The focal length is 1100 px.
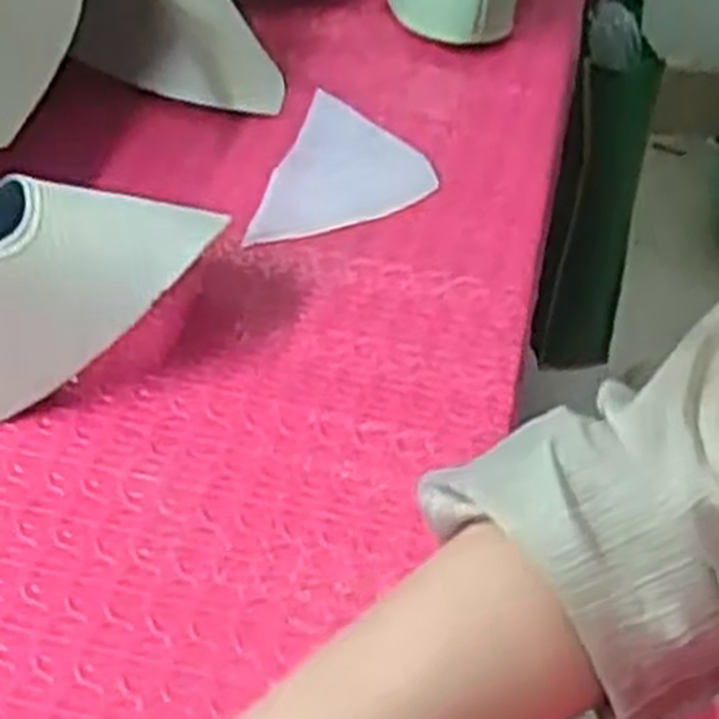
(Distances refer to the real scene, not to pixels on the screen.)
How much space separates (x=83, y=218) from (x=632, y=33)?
85.3 cm

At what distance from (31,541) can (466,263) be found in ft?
0.821

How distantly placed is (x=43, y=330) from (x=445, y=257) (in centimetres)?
19.9

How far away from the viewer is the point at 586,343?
1.395m

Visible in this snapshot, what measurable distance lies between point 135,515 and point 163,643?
0.061 m

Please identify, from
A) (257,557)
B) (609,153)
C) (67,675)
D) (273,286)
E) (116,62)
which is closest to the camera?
(67,675)

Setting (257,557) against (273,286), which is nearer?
(257,557)

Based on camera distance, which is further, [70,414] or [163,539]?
[70,414]

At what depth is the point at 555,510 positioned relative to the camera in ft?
1.030

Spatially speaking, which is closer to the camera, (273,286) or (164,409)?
(164,409)

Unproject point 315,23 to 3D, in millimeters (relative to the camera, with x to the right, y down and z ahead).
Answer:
(-27, -200, 703)

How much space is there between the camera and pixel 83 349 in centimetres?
46.9

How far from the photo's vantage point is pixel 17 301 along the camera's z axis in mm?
453

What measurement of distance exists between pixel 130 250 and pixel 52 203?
0.038m

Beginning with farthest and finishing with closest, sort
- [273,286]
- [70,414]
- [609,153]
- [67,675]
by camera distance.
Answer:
[609,153] → [273,286] → [70,414] → [67,675]

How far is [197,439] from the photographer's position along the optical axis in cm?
45.7

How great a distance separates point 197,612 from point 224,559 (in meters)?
0.026

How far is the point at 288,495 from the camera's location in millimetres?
434

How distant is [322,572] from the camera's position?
0.408m

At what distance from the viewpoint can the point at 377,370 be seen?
49.0cm

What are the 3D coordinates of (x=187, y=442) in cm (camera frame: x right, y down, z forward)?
(-7.1, 3.5, 45.5)

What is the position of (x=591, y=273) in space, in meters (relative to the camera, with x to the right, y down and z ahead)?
(0.267, -0.095, 1.305)

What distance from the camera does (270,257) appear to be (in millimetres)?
549
